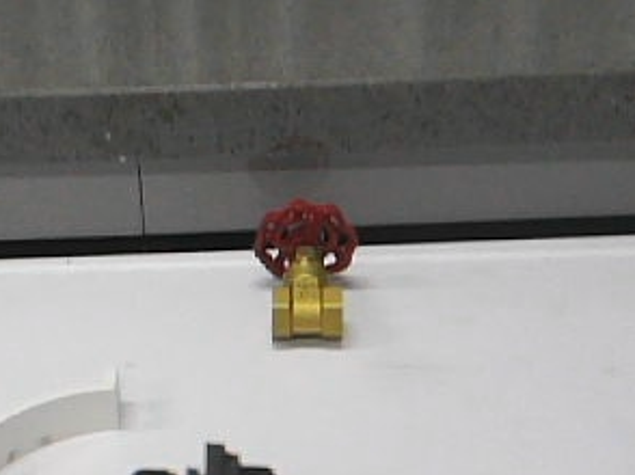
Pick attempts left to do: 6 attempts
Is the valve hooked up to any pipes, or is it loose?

The valve is loose, with no pipes attached.

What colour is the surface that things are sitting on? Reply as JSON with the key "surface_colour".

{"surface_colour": "white"}

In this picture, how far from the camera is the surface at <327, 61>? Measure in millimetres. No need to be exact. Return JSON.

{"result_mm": 591}

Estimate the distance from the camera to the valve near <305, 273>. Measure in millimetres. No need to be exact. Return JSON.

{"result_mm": 519}

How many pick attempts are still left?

There are 6 attempts left.

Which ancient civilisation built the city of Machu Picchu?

Machu Picchu was built by the Inca.

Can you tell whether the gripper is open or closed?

No, not enough of a gripper is clearly visible to tell whether it is open or closed.

